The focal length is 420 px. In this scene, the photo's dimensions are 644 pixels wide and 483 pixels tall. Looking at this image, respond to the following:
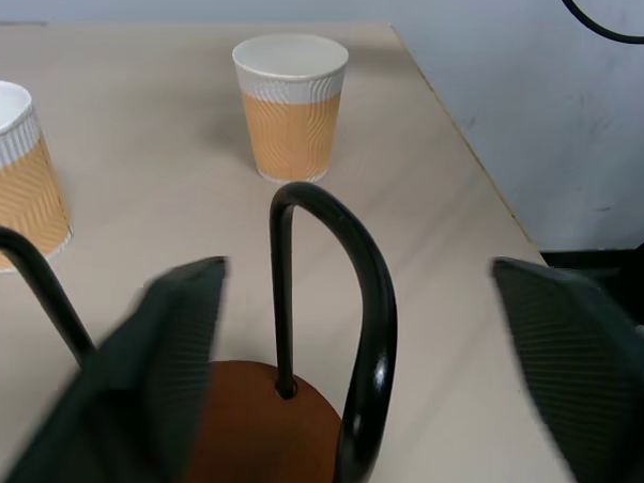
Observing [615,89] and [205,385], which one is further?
[615,89]

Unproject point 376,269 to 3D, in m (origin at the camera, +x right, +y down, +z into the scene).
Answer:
(0.010, 0.005, 0.078)

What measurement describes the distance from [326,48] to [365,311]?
23.7 cm

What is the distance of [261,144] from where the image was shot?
0.280 metres

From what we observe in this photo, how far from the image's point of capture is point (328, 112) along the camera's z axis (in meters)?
0.266

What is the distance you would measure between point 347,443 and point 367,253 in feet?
0.109

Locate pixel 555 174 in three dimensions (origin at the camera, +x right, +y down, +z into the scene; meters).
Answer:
(0.499, -0.143, 0.899)

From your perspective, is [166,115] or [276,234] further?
[166,115]

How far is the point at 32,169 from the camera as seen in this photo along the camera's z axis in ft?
0.673

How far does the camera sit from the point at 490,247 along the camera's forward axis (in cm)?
26.4

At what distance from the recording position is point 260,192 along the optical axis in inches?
11.50

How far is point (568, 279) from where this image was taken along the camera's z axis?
80mm

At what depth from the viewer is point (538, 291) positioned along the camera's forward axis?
8.4cm

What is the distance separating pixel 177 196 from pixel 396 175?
0.516 ft

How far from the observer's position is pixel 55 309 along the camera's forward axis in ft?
0.364

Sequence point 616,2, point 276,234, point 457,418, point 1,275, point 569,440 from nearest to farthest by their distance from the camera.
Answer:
point 569,440
point 276,234
point 457,418
point 1,275
point 616,2

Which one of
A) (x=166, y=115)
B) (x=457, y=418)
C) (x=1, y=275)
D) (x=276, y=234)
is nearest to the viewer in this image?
(x=276, y=234)

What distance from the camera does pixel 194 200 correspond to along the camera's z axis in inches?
11.15

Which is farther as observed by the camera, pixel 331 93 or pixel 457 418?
pixel 331 93

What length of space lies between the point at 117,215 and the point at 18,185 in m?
0.069

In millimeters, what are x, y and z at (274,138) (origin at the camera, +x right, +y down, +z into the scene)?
(-31, -67, 271)

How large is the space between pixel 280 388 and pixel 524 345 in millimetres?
113

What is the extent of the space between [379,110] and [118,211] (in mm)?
237
